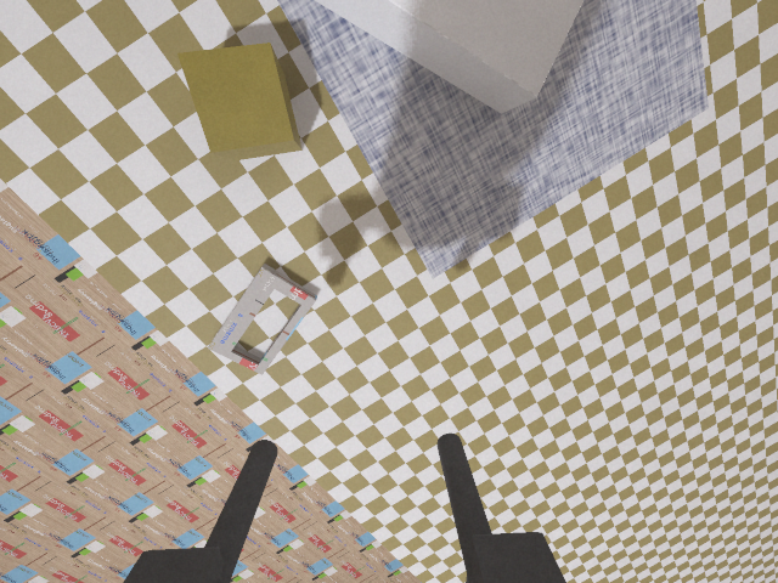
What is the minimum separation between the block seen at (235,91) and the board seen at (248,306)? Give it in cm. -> 5.9
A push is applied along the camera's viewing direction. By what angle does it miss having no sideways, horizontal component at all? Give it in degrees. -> 21
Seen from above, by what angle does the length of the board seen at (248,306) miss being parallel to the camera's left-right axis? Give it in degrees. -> 52
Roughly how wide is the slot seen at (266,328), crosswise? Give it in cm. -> 1.9
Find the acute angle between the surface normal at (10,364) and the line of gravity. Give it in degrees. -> 0
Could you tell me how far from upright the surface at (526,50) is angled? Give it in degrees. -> 90
